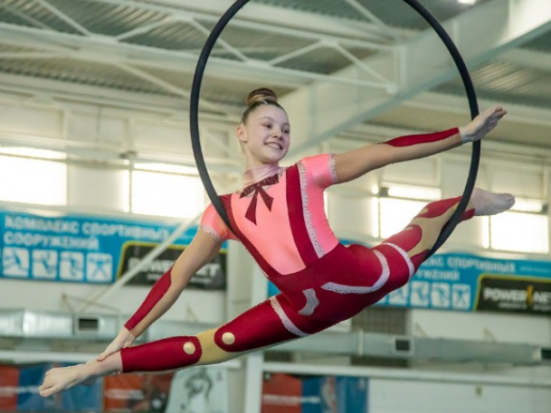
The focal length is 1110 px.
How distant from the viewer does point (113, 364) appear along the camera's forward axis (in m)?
5.08

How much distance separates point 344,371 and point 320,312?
595 inches

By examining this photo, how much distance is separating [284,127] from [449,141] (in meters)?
0.78

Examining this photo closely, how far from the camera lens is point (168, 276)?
5.36 meters

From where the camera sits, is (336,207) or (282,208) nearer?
(282,208)

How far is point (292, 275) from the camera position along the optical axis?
4.90m

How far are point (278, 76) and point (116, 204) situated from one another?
367 centimetres

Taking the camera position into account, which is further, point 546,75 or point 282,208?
point 546,75

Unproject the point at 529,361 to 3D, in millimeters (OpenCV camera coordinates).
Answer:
(4689, 2872, 20639)

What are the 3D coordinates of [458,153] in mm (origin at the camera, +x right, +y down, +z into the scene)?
(3522, -1029, 21558)

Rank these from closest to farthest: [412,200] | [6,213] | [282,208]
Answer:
[282,208] → [6,213] → [412,200]

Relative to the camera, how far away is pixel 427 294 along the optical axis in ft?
68.0

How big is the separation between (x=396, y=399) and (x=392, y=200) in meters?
3.70

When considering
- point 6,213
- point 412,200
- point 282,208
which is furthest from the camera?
point 412,200

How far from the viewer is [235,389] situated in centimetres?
1920

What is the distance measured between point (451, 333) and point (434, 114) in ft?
13.7

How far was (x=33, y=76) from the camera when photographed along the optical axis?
18.1 m

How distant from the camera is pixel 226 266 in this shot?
19.3m

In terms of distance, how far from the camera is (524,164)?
880 inches

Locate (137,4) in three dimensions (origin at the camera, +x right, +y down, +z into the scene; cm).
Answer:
(-179, -262, 1436)

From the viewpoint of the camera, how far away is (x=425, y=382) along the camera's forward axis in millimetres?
20994

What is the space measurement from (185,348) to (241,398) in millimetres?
14246
